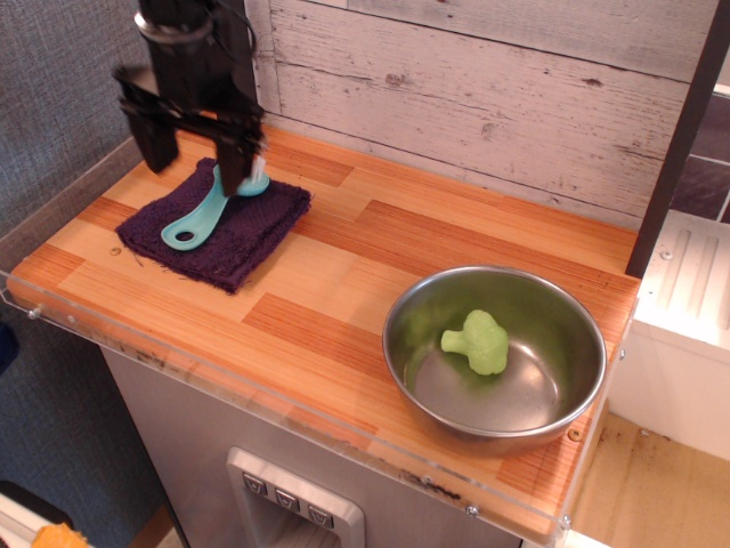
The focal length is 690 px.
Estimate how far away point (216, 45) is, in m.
0.405
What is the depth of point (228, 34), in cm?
41.5
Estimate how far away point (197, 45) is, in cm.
38.8
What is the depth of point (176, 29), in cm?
37.6
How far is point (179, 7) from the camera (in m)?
0.366
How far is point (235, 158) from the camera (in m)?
0.420
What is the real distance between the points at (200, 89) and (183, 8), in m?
0.051
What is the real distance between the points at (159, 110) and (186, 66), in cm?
5.5
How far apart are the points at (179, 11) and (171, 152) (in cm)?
12.3
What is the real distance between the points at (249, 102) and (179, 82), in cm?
4.1
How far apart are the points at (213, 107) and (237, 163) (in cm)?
3.6
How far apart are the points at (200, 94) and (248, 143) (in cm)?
3.9
